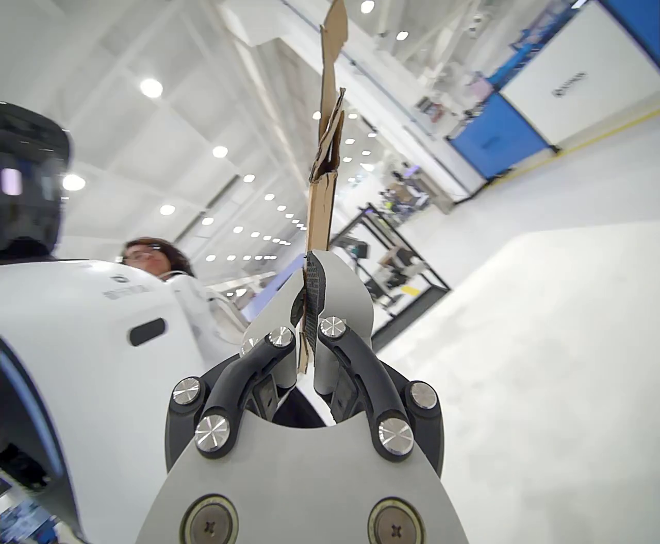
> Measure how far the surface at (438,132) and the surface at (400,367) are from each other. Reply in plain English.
Just about 4.25 metres.
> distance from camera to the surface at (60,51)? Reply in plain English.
Close to 2.27 metres.
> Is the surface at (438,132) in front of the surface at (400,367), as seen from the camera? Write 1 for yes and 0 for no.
0
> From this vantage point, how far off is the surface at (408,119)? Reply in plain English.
About 3.63 metres from the camera.
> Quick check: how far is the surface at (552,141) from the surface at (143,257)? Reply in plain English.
About 4.09 metres apart.
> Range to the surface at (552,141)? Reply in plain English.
It's about 2.59 metres away.
